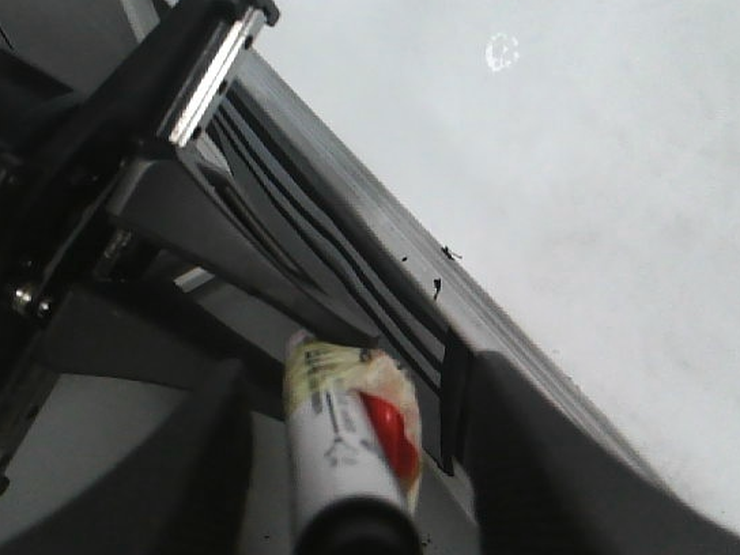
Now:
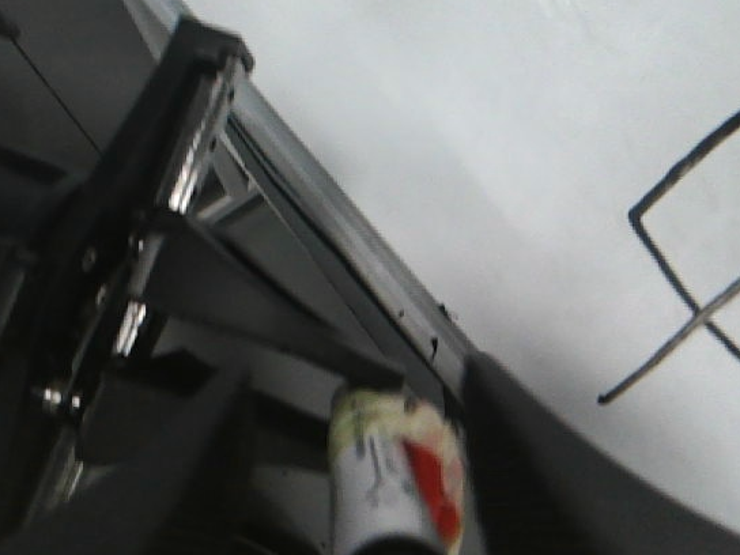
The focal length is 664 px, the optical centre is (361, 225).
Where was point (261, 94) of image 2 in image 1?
[276, 73]
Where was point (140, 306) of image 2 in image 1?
moved
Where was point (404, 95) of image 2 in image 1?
[415, 52]
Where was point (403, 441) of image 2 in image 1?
moved
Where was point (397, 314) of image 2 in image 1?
[400, 259]
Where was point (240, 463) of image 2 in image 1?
on the gripper
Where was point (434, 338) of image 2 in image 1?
[438, 279]
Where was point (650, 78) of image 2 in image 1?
[648, 3]
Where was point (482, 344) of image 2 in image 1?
[485, 283]
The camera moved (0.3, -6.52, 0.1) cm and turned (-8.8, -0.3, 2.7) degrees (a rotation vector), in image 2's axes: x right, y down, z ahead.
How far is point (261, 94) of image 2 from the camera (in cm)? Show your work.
Match in image 1: (276, 73)
Lens distortion: small
Corrected for the turn = (276, 73) rotated by (8.8, 0.3, -2.7) degrees = (266, -35)
Shift in y = -35 - 94 = -129 px
Pixels from centre = -35 - 225 = -260 px
Depth = (focal length * move down - pixels from centre * move ahead) / shift = (664 * (-6.52) - (-260) * 0.1) / (-129) = (-4329.28 - (-26)) / (-129) = -4303.28 / (-129) = 33.4 cm
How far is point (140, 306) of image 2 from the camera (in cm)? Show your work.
Match in image 1: it moved, so can't triangulate
Depth: about 17.2 cm
